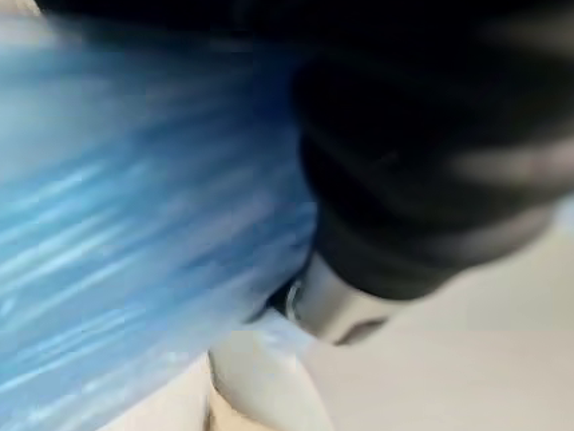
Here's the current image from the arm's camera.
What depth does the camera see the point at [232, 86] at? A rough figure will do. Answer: 8 cm
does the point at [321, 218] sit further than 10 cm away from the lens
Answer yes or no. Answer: no
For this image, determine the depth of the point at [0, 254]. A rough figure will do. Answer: 7 cm
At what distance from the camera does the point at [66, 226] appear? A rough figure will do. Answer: 8 cm
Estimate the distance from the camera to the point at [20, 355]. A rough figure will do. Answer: 9 cm
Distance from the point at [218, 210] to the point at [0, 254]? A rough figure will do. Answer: 4 cm
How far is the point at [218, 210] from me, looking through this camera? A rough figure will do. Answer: 9 cm
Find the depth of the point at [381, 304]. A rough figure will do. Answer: 9 cm
